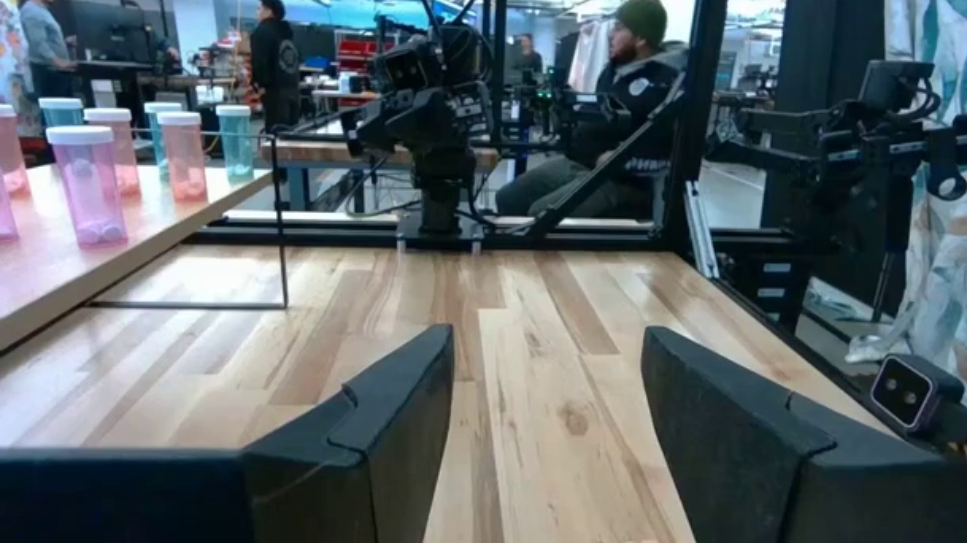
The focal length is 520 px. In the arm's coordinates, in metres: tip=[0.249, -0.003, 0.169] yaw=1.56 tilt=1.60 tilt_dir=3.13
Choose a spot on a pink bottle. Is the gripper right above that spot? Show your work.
Pink bottle: at (83, 143)
Where the gripper would land: below the image
Gap right in the image: about -0.234 m
Gap up in the image: about 0.170 m
Image right, in the arm's axes = (cos(yaw), sin(yaw)) = (cos(1.56), sin(1.56)) = (0.011, 1.000)
Image up, in the arm's axes = (-sin(yaw), cos(yaw)) = (-1.000, 0.011)
Move = gap right * image right + gap up * image up = -0.234 * (0.011, 1.000) + 0.170 * (-1.000, 0.011) = (-0.173, -0.232) m
Target = tip + move = (0.249, -0.003) + (-0.173, -0.232) = (0.076, -0.235) m
Length of the move = sqrt((-0.173)^2 + (-0.232)^2) = 0.289 m
Lined up (within 0.02 m)? 0.289 >= 0.02, so no
